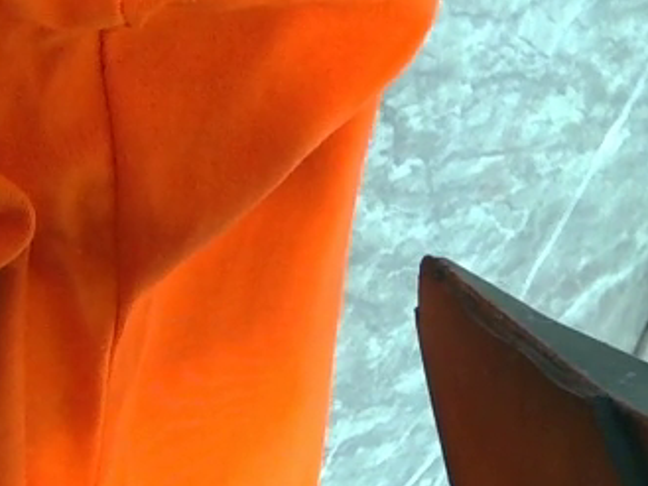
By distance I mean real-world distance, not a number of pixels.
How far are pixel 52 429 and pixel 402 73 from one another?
0.425ft

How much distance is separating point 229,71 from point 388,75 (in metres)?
0.04

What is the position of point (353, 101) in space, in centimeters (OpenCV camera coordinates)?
(0.6, -3.1, 16.8)

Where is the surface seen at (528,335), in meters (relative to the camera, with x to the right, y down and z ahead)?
(0.026, 0.012, 0.106)

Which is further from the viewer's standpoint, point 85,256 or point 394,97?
point 394,97

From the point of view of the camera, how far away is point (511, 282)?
0.32 meters

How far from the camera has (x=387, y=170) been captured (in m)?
0.23

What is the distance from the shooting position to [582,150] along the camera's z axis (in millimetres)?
314

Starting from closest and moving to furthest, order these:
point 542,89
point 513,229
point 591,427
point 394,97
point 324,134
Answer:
point 591,427, point 324,134, point 394,97, point 542,89, point 513,229

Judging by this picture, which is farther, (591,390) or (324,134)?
(324,134)

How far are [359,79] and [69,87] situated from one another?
6.3 centimetres

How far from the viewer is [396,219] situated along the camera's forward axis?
246 mm

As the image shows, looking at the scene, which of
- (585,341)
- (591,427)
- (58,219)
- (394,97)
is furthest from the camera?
(394,97)

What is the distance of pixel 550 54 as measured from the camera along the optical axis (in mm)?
265

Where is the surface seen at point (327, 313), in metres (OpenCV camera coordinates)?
(0.001, 0.019, 0.213)

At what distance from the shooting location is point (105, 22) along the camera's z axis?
12.8cm

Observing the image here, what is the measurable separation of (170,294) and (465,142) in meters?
0.12

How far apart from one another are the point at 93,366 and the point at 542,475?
9.8 cm

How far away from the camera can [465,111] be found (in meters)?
0.25

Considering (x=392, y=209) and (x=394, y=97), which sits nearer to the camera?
(x=394, y=97)

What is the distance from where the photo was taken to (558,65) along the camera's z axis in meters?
0.27

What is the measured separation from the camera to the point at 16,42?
122 mm

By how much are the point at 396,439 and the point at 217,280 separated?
15.9 centimetres
